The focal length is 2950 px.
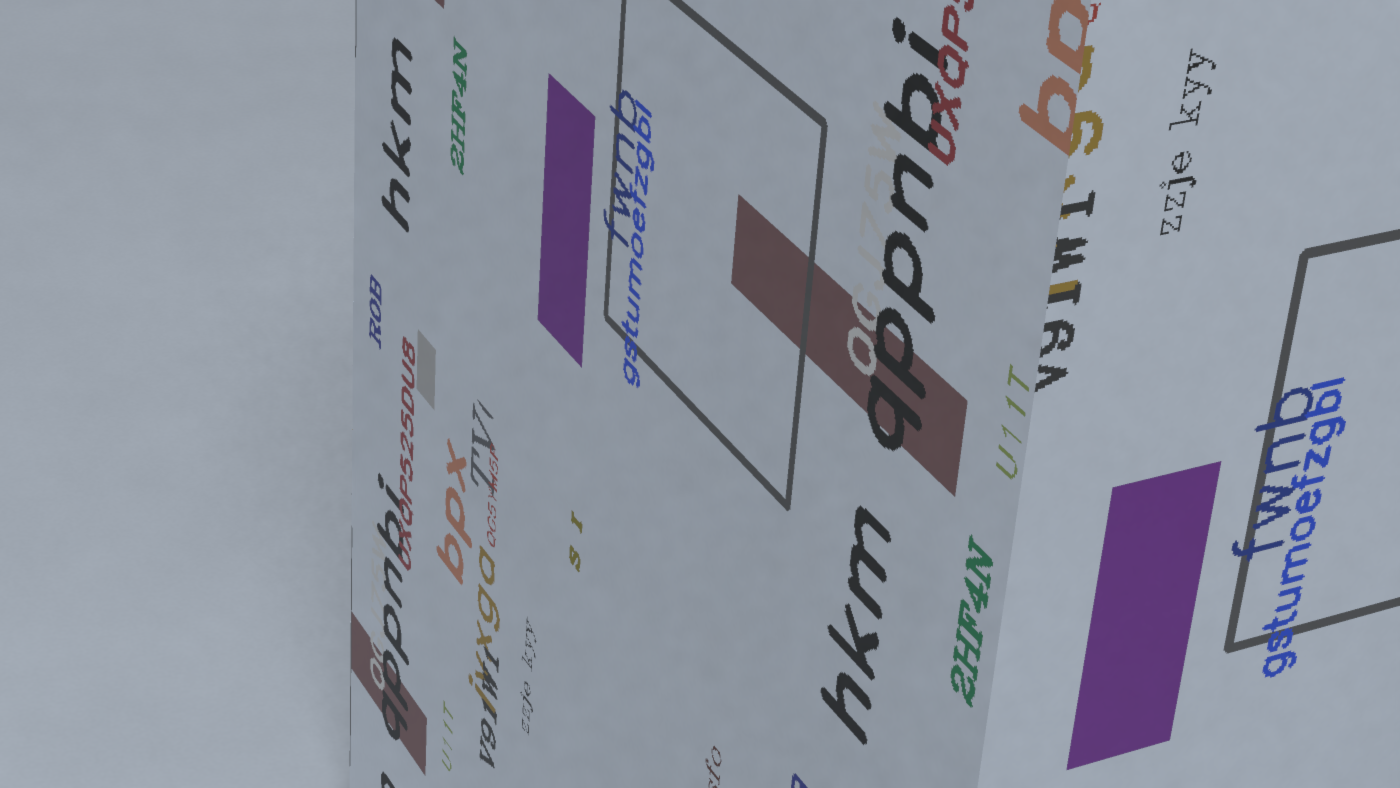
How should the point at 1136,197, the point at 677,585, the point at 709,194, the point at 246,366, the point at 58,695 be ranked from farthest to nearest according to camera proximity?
1. the point at 246,366
2. the point at 58,695
3. the point at 677,585
4. the point at 709,194
5. the point at 1136,197

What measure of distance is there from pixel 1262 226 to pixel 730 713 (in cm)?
9.3

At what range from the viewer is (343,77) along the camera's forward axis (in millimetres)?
689

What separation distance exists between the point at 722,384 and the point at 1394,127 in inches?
3.14

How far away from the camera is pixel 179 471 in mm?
539

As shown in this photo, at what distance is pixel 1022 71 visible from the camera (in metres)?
0.25

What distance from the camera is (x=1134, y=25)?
9.43 inches

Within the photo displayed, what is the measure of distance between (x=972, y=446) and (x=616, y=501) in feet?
0.27

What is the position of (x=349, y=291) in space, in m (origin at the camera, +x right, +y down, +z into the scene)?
(-0.071, -0.021, 0.601)

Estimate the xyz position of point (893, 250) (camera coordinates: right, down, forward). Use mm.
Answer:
(18, -13, 272)

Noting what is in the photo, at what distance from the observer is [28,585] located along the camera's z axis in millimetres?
505

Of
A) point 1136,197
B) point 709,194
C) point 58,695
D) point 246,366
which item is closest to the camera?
point 1136,197

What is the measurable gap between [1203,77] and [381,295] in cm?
17.3

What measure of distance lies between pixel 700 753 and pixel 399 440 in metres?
0.09

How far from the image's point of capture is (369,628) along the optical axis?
1.401 ft

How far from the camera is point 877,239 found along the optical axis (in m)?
0.27

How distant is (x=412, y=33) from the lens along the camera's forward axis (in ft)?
1.21

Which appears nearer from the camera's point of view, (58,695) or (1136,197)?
(1136,197)

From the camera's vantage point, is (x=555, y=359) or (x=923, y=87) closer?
(x=923, y=87)

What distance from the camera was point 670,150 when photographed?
0.31m

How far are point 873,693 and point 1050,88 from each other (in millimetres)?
74

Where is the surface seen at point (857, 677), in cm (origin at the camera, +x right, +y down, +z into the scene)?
(1.6, 2.8, 29.4)

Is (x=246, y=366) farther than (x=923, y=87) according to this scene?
Yes
